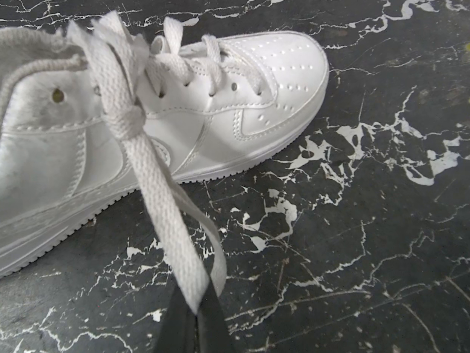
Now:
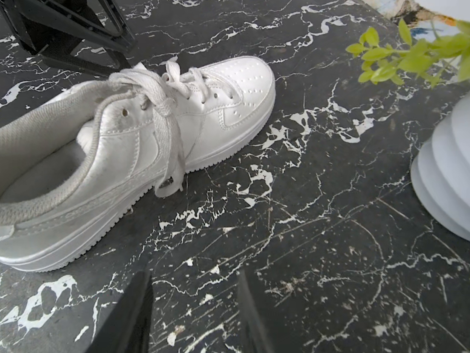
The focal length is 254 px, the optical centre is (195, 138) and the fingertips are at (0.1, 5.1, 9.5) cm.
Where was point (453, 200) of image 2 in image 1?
out of view
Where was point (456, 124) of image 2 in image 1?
out of view
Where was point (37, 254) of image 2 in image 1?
out of view
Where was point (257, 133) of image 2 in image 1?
[287, 145]
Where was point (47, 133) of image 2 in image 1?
out of view
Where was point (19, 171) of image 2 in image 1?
out of view
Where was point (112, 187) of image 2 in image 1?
[38, 211]
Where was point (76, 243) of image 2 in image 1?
out of view
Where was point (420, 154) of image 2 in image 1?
out of view
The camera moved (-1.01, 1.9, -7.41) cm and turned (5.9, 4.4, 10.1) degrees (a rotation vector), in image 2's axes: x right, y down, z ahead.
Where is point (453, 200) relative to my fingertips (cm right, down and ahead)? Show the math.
In image 1: out of view, so can't triangulate
Estimated depth ≈ 20.5 cm
Right of the camera ≈ 21.0 cm
Down from the camera ≈ 4.7 cm
Offset = (right, down, depth) − fingertips = (21.0, 4.7, 20.5) − (0.1, 5.1, 9.5) = (20.9, -0.4, 11.0) cm
Between the fingers? no
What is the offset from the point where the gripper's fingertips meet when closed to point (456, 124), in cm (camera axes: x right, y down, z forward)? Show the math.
In image 1: out of view, so can't triangulate
Estimated depth ≈ 18.9 cm
Right of the camera ≈ 19.6 cm
Down from the camera ≈ -1.0 cm
Offset = (right, down, depth) − fingertips = (19.6, -1.0, 18.9) − (0.1, 5.1, 9.5) = (19.5, -6.1, 9.4) cm
Between the fingers? no
